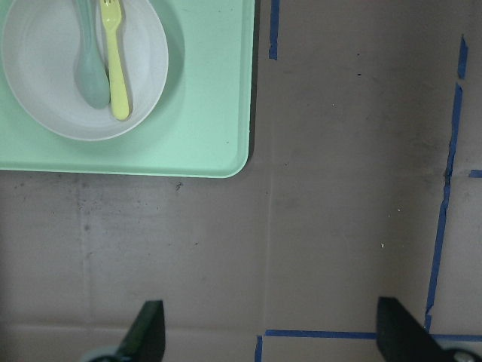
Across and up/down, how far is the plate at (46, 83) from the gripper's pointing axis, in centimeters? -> The sideways and vertical offset from the gripper's axis to the plate at (46, 83) is 26.0 centimetres to the left and 15.2 centimetres up.
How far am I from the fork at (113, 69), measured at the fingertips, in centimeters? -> The separation between the fingertips and the fork at (113, 69) measures 36.9 centimetres.
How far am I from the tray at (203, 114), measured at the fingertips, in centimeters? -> The separation between the fingertips and the tray at (203, 114) measures 32.4 centimetres.
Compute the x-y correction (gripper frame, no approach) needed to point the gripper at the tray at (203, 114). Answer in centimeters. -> To line the gripper up with the tray at (203, 114) in its own frame, it should move 6.4 centimetres to the left and 11.4 centimetres up.
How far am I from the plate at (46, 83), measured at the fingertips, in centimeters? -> The separation between the fingertips and the plate at (46, 83) measures 41.8 centimetres.
